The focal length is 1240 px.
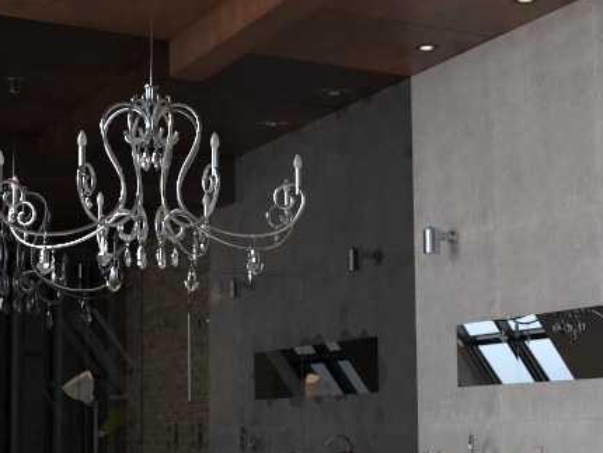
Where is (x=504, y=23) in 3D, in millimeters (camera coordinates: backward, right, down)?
(-7192, 1156, -1155)

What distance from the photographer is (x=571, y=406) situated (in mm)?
6604

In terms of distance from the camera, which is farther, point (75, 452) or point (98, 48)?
point (98, 48)

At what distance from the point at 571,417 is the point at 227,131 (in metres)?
2.64

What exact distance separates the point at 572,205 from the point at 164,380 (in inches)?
97.8

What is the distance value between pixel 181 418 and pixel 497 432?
1828mm

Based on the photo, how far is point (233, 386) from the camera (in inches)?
287

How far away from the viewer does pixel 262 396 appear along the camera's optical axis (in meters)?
7.38

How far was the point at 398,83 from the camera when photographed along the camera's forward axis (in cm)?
819

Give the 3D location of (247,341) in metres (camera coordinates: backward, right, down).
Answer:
(-7.38, -0.32, 0.69)

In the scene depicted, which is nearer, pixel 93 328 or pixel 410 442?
pixel 93 328

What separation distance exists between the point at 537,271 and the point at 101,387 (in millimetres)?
2522

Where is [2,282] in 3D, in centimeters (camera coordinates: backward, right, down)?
(-673, -162, 31)

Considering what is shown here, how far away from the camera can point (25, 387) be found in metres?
6.71

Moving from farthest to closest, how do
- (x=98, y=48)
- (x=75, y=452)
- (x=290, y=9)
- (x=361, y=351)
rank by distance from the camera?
(x=361, y=351), (x=98, y=48), (x=75, y=452), (x=290, y=9)

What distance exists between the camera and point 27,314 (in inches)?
267

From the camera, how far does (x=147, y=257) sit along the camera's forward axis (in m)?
7.16

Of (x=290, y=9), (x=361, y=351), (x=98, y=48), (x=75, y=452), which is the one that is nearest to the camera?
(x=290, y=9)

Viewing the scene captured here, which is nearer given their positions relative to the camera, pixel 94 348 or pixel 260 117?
pixel 94 348

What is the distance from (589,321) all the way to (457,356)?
1192 mm

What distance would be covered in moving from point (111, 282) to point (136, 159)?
2.68 ft

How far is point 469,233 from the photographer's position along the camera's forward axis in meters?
7.54

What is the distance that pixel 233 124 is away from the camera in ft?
24.8
